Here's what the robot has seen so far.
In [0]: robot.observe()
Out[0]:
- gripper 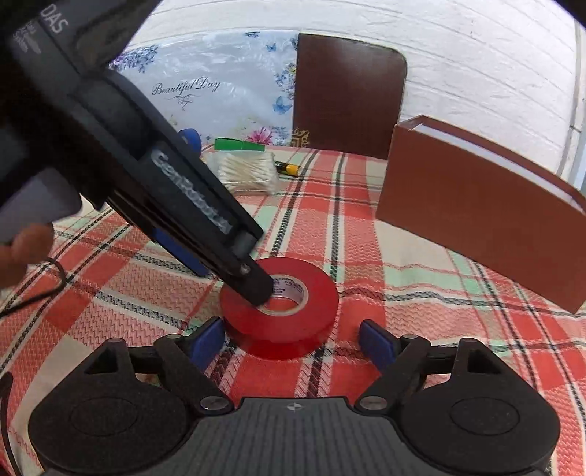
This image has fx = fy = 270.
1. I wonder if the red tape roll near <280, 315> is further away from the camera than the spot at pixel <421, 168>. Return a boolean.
False
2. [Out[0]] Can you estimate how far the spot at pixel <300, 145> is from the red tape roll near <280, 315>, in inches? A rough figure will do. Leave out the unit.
18
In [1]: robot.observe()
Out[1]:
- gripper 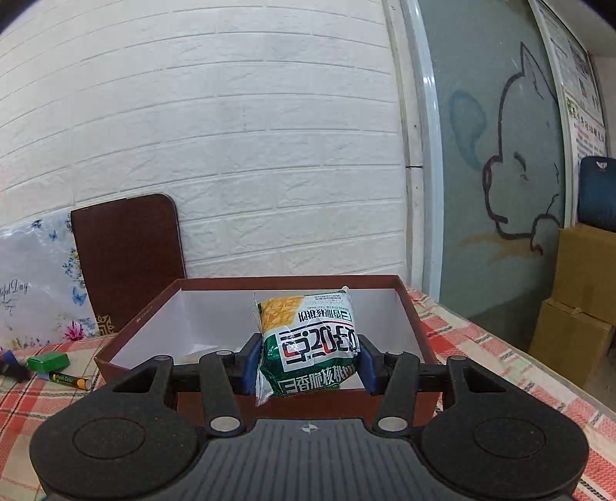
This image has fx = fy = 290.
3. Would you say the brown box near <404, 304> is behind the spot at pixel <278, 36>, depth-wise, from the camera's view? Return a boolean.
False
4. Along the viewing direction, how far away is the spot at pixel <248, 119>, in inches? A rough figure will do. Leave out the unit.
18
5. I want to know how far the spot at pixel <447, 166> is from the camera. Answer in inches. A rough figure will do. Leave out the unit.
23
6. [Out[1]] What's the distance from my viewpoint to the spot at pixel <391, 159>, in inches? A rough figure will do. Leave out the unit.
22
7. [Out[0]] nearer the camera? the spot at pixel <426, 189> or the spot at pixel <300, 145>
spot at pixel <426, 189>
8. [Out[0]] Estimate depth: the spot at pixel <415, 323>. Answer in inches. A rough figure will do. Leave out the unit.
7
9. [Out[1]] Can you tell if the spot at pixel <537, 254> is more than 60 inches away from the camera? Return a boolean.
False
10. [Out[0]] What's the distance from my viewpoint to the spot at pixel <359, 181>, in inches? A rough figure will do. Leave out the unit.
14
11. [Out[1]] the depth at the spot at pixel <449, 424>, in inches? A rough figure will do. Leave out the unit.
2
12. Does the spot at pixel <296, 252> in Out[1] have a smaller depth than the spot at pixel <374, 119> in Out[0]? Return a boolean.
False
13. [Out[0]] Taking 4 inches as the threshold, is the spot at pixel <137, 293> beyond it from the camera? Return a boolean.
True
